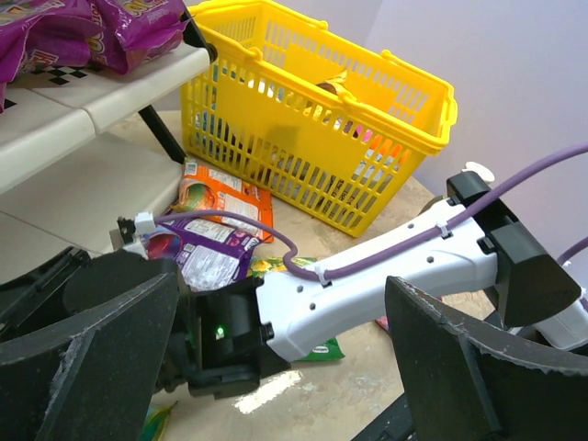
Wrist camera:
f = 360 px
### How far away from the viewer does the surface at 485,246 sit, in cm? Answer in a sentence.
It's 25 centimetres away.

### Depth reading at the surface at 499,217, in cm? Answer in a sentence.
It's roughly 26 centimetres from the lens.

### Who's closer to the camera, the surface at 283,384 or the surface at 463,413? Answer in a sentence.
It's the surface at 463,413.

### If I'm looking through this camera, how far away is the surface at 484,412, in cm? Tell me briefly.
Depth: 7 centimetres.

